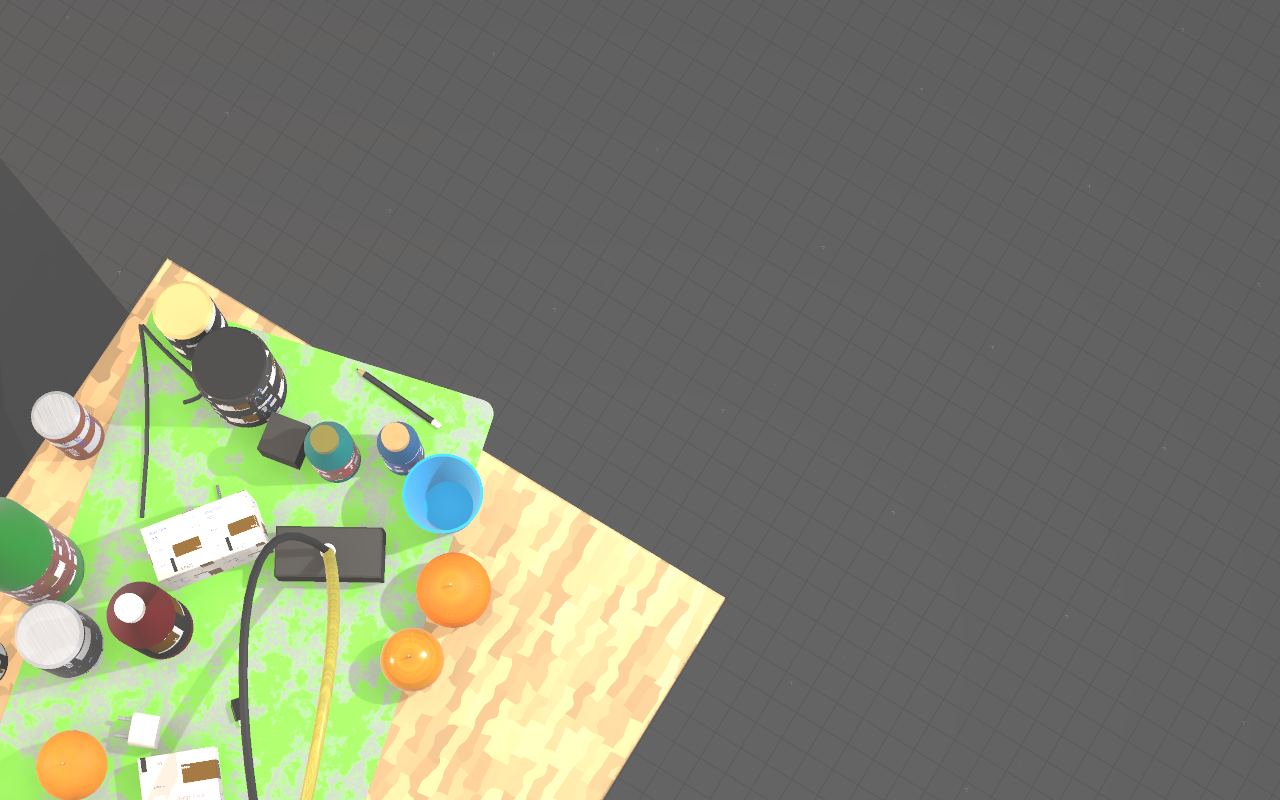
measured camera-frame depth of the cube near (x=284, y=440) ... 9.0 ft
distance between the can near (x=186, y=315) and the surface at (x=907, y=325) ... 4.7 ft
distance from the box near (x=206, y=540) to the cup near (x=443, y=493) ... 0.9 ft
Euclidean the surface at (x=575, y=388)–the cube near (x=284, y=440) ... 3.5 ft
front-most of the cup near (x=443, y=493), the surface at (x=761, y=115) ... the cup near (x=443, y=493)
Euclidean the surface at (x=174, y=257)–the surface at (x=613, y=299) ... 2.2 ft
